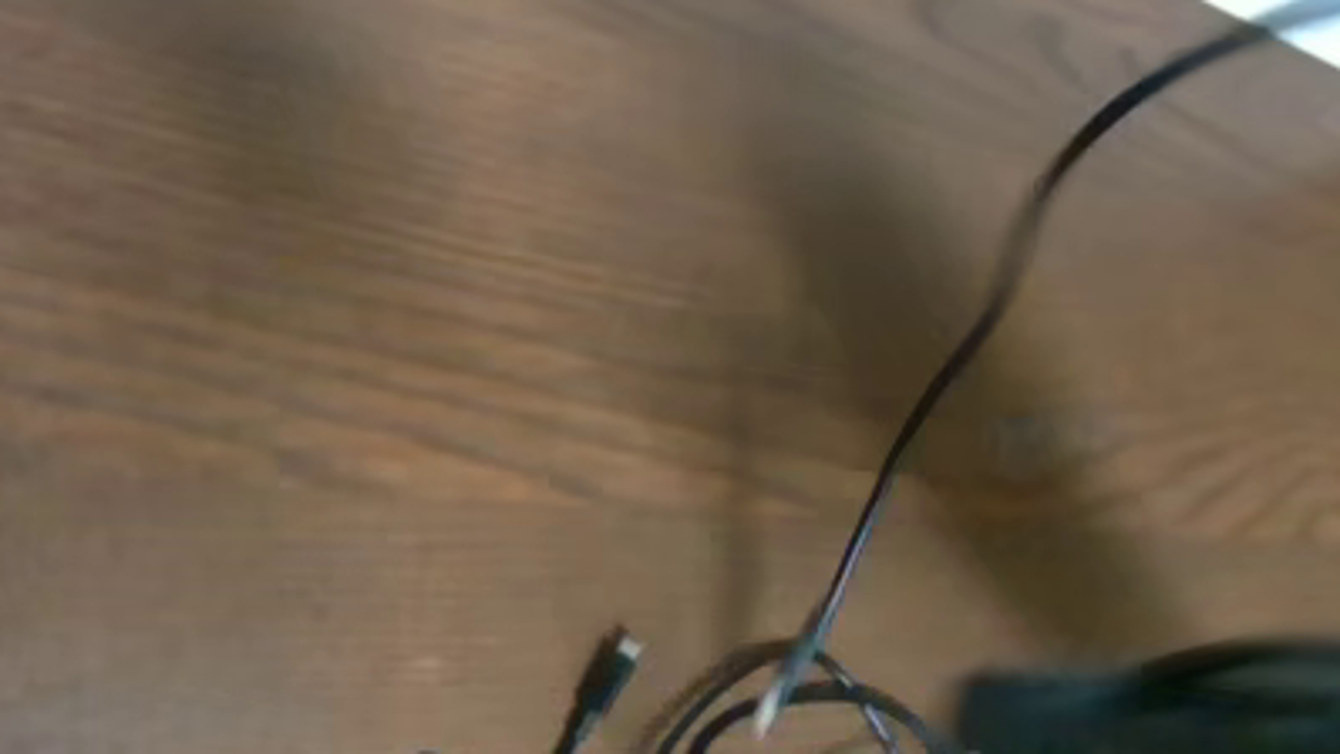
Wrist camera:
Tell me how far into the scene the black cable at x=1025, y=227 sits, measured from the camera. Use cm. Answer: about 54.7 cm
